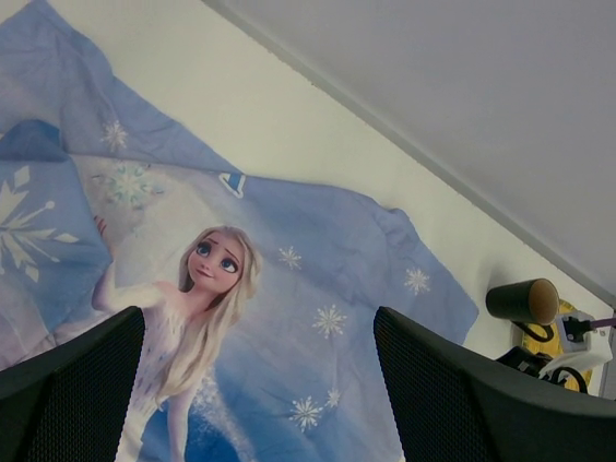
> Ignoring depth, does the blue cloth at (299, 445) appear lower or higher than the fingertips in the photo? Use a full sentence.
The blue cloth at (299, 445) is lower in the photo.
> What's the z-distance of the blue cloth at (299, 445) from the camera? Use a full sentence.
As far as I can tell, the blue cloth at (299, 445) is 50.5 centimetres from the camera.
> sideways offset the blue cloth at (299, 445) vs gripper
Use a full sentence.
With respect to the gripper tips, the lateral displacement of the blue cloth at (299, 445) is 4.2 centimetres to the right.
